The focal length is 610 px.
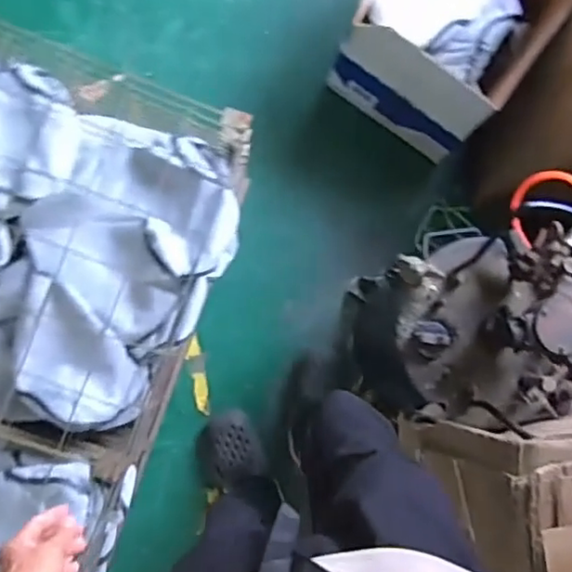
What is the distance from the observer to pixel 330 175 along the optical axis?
156.0 centimetres

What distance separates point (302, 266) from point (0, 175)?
0.723m

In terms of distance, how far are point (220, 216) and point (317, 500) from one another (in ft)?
1.601

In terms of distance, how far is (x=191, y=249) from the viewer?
3.235 feet

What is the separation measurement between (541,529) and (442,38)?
1.080 meters

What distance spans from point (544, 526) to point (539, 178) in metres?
0.558

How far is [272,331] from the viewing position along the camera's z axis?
148.6 centimetres

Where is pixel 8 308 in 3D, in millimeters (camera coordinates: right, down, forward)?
(-448, 45, 1020)

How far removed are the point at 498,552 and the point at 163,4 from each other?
4.634 feet

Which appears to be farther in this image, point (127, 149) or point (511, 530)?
point (127, 149)

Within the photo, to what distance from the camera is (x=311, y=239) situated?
1517 mm

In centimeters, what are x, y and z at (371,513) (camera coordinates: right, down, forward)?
(8.7, 22.9, 58.1)

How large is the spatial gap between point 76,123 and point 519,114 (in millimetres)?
908

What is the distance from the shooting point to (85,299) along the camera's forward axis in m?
0.981

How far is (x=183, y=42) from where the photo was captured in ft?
5.035

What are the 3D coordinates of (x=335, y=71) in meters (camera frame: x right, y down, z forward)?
(0.123, -0.486, 1.466)

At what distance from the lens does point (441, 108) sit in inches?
51.79

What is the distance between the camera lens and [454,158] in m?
1.525

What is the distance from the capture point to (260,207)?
1.550m
